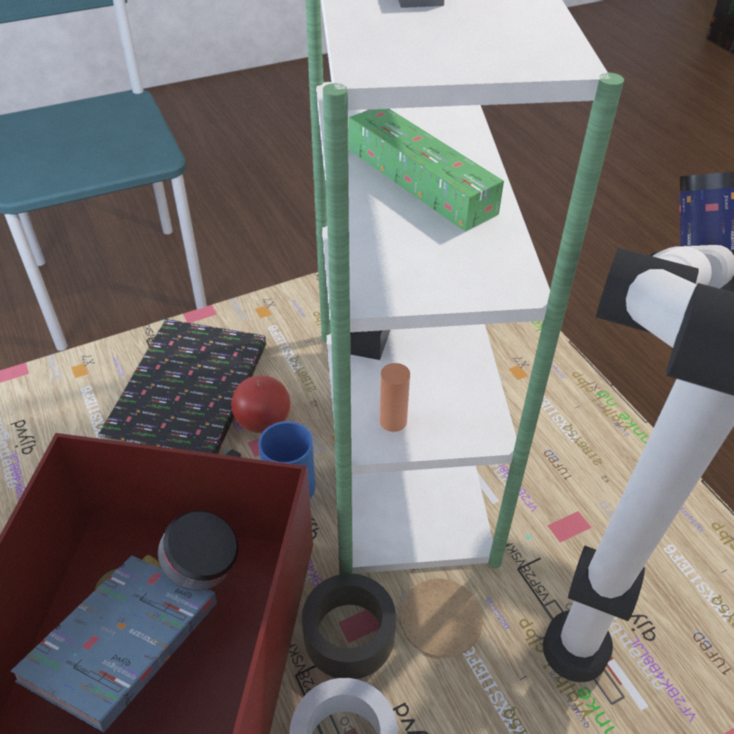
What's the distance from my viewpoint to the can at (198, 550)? About 886 mm
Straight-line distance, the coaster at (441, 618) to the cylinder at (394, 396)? About 305 mm
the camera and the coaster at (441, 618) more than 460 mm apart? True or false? True
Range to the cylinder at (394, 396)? About 830 mm
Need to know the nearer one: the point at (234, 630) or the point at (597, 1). The point at (234, 630)
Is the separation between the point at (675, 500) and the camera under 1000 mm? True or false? True
